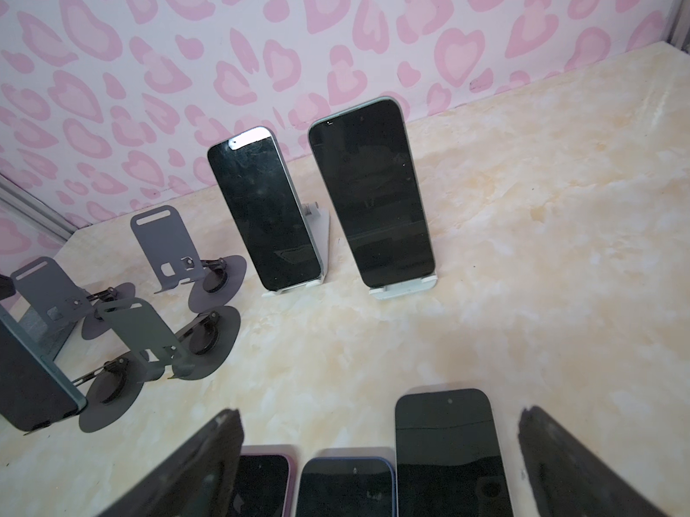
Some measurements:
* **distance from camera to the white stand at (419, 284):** 27.6 centimeters
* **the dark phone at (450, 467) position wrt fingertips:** 4.7 centimeters right, 11.1 centimeters down, 5.1 centimeters forward
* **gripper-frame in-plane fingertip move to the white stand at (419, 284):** 3.8 centimeters right, 5.5 centimeters down
